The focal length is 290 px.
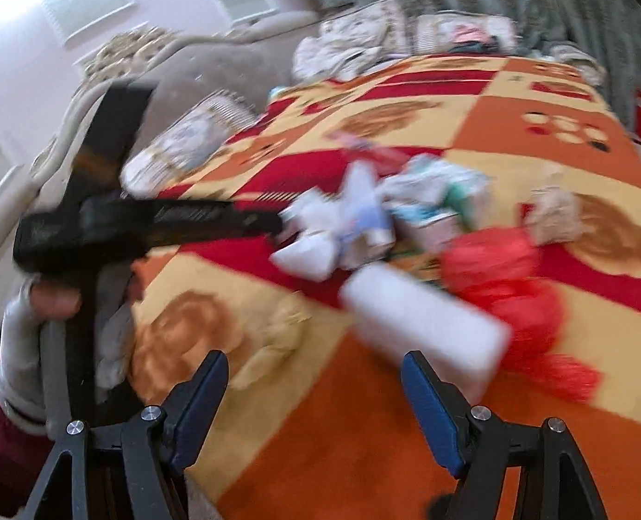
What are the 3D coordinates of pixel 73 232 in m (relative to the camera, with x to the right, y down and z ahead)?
(-0.109, -0.015, 0.092)

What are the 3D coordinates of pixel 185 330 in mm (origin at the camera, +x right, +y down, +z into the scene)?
(-139, 71, 264)

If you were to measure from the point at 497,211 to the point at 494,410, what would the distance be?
0.176 meters

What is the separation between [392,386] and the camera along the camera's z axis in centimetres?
16.0

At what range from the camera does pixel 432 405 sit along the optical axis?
0.080 metres

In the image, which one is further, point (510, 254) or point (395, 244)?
point (395, 244)

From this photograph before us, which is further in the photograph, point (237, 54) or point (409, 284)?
point (237, 54)

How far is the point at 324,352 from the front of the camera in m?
0.195

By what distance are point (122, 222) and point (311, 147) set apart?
421mm

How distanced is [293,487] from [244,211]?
180mm

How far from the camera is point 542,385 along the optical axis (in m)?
0.119

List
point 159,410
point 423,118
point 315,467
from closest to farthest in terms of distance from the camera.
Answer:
1. point 159,410
2. point 315,467
3. point 423,118

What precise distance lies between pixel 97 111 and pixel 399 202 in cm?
22.6

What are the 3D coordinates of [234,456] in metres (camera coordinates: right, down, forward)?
(-0.059, 0.135, 0.157)

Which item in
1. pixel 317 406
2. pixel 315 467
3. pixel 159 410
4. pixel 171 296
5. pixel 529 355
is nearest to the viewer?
pixel 159 410

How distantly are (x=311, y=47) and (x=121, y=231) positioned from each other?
1989 millimetres

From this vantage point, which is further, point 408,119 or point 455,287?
point 408,119

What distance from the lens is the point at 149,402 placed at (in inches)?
8.39

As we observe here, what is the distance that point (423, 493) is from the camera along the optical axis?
0.107m

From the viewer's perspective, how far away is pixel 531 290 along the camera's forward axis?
0.118m

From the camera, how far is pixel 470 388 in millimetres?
108

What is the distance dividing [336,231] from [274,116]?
864 mm

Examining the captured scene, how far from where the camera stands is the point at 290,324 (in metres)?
0.207
